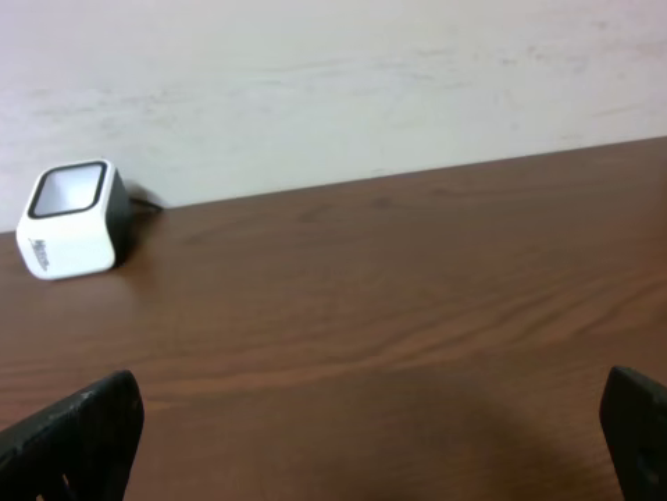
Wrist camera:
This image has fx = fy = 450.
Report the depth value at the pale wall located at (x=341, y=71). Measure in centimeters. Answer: 54.1 centimeters
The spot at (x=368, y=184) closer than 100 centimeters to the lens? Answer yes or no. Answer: yes
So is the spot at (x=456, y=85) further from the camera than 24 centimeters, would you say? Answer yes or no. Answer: yes
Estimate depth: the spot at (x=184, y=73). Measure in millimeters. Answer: 533 millimeters
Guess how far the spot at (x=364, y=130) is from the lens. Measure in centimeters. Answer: 57.7 centimeters
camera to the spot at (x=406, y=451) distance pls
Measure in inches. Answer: 10.2 inches
